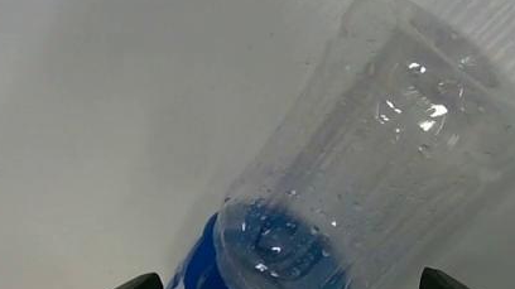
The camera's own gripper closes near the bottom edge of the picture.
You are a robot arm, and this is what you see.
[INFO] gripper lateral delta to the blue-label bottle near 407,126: Right by 1.7 in.
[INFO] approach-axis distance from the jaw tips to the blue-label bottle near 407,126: 2.6 in.
